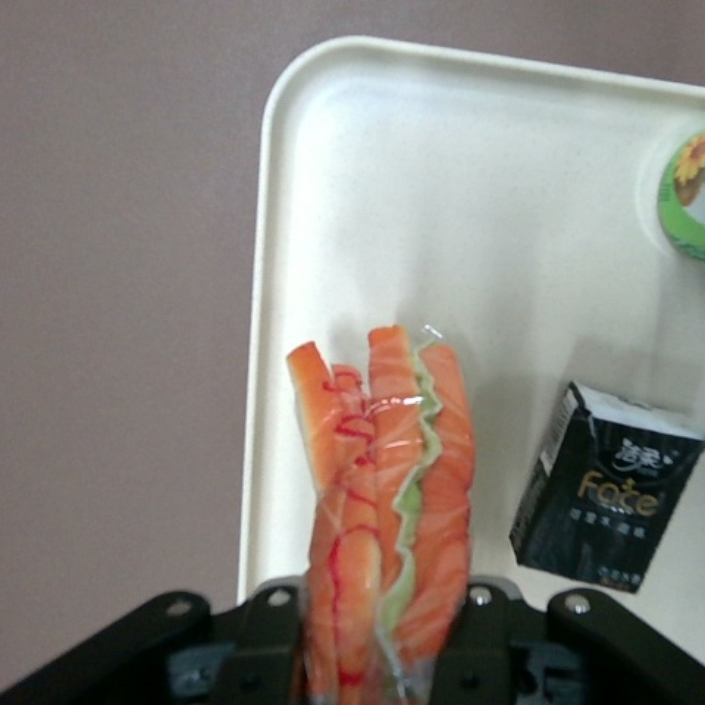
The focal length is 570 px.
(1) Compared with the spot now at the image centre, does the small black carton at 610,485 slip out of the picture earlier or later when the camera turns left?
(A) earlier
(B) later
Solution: A
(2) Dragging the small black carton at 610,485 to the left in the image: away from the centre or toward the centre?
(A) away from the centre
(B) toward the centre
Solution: B
